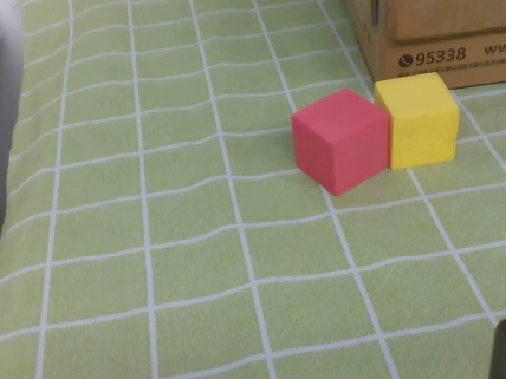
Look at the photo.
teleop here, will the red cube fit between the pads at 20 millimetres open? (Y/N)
N
